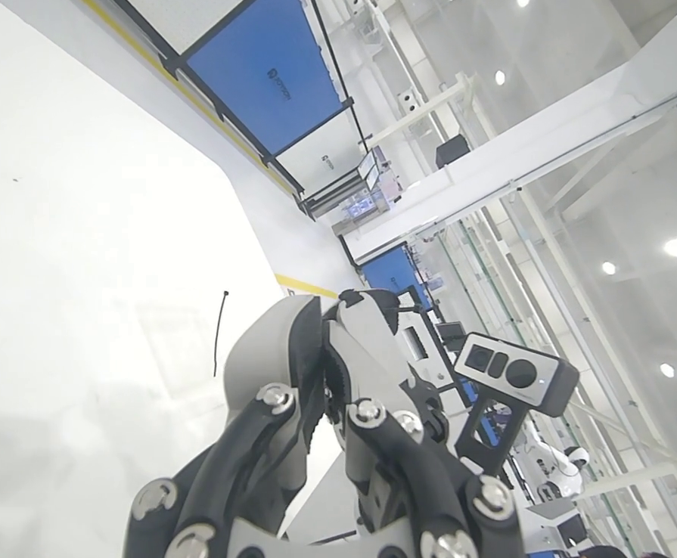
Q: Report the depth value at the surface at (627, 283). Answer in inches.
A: 140.4 in
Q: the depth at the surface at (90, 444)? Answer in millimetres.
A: 209 mm
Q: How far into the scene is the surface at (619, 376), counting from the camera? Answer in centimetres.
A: 398.6 cm
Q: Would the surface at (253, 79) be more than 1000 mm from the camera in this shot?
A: yes
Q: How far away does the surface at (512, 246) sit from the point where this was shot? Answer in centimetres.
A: 471.6 cm
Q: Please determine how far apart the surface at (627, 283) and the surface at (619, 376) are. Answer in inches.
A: 46.8 in
